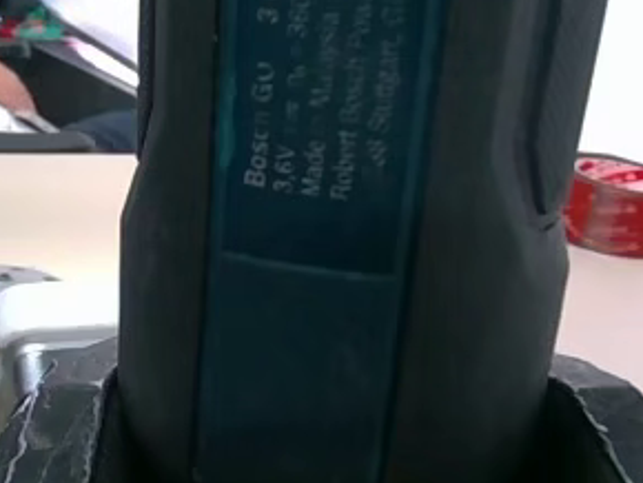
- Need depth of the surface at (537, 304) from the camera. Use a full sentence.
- The z-distance from the camera to the surface at (537, 304) is 7 cm.
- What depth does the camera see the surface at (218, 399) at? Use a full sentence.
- The estimated depth of the surface at (218, 399) from the camera is 7 cm.
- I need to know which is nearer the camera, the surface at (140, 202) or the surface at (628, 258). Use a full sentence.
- Depth-wise, of the surface at (140, 202) and the surface at (628, 258), the nearer is the surface at (140, 202).
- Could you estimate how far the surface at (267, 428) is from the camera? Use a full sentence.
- The surface at (267, 428) is at a depth of 7 cm.
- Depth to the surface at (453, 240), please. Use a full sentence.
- Relative to the camera, the surface at (453, 240) sits at a depth of 6 cm.
